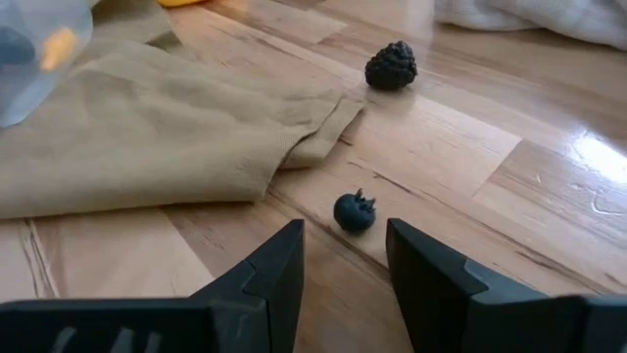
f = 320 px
### What is the depth value of point (475, 100), in mm? Roughly is fine.
161 mm.

### Say whether point (12, 75) is located less than 440 mm from the camera that shot this. Yes or no?
Yes.

### For the log: distance between point (317, 296) and point (377, 313), in mm? Roughly is fine.
20 mm.

### Report the depth value at point (377, 313). Answer in mm. Roughly is fine.
99 mm.

### depth from camera for point (479, 242)
Answer in mm. Roughly is fine.
111 mm.

### the depth at point (409, 145), in mm? Roughly is fine.
145 mm.

### What is the distance between the camera and point (317, 296), in mm? Roughly is fine.
105 mm.

